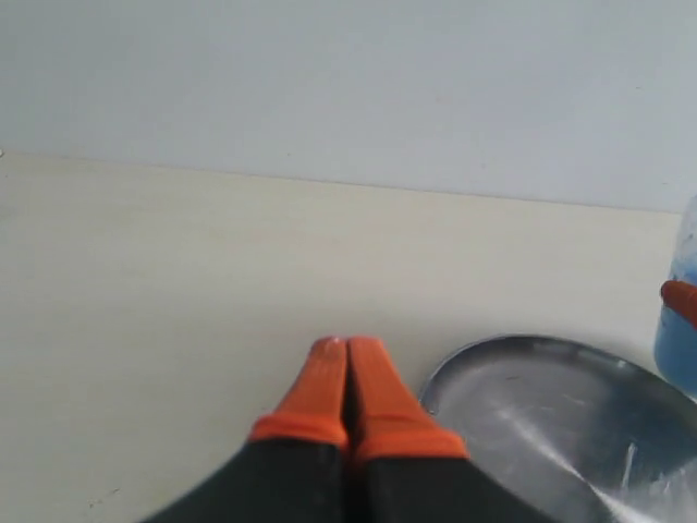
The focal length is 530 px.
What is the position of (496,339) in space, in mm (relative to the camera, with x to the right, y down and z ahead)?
(127, 87, 457)

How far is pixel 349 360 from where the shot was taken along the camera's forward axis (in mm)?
103

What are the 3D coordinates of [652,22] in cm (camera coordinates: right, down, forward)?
(33.5, -23.5, 59.2)

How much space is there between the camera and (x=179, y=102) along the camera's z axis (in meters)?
0.630

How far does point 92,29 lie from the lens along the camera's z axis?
582 mm

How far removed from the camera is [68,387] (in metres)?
0.392

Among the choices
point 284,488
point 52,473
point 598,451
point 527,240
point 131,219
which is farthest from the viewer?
point 527,240

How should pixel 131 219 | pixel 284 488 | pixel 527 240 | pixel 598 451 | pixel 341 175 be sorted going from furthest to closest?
pixel 341 175, pixel 527 240, pixel 131 219, pixel 598 451, pixel 284 488

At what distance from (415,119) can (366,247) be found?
7.10 inches

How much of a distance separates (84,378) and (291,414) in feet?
1.227

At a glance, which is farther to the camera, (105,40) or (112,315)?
(105,40)

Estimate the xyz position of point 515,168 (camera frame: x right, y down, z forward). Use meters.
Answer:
(0.217, -0.089, 0.689)

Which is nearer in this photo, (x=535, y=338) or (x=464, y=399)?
(x=464, y=399)

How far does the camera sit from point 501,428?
0.399 meters

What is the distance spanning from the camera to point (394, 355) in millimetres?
453

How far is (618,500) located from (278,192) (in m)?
0.457

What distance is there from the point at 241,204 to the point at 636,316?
433 millimetres

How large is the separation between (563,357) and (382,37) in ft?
1.244

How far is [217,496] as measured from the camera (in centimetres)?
6.2

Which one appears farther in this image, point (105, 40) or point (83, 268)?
point (105, 40)

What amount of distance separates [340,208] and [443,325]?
21.1cm

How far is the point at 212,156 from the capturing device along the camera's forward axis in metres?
0.670

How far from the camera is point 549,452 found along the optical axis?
388 mm
